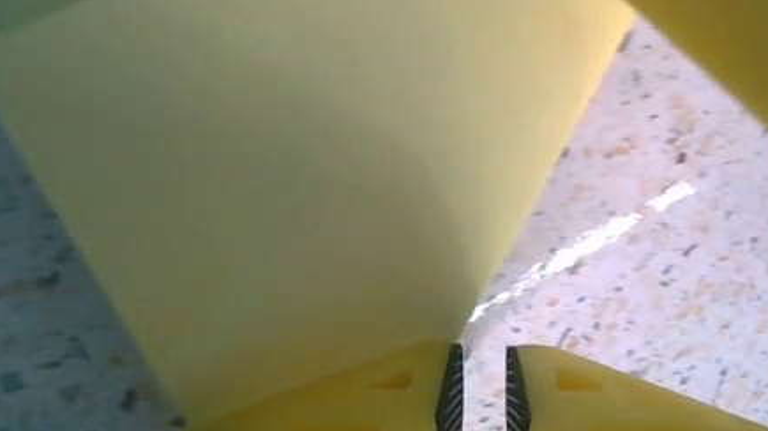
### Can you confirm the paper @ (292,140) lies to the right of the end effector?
No.

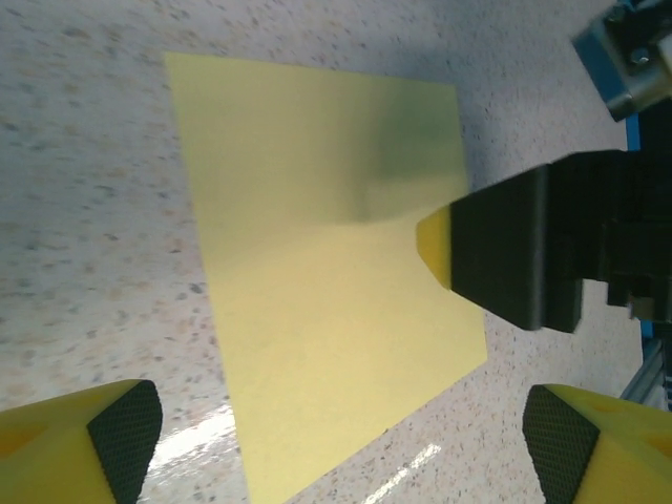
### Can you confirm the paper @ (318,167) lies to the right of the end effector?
No.

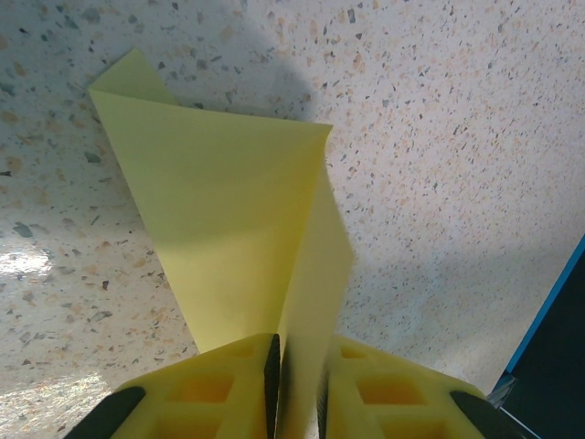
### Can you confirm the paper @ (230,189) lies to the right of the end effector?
No.

